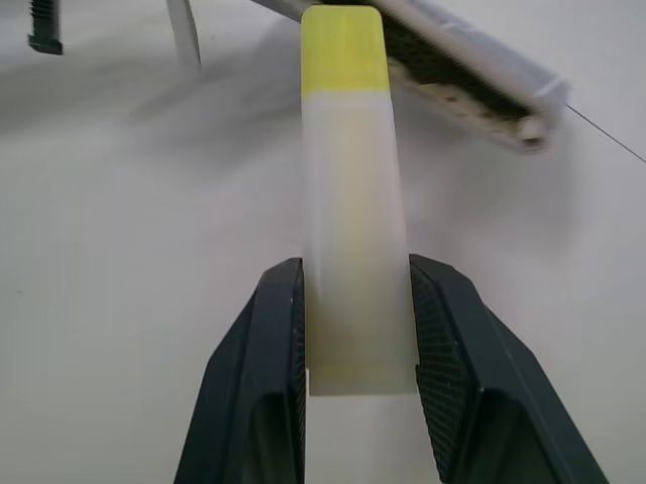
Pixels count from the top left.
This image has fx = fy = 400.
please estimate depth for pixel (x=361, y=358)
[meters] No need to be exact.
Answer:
0.08
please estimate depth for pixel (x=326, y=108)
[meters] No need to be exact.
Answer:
0.10
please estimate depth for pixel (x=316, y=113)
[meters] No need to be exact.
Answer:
0.10
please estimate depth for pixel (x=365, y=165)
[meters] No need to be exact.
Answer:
0.10
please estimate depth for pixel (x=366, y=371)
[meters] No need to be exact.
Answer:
0.08
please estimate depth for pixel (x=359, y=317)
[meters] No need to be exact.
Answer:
0.08
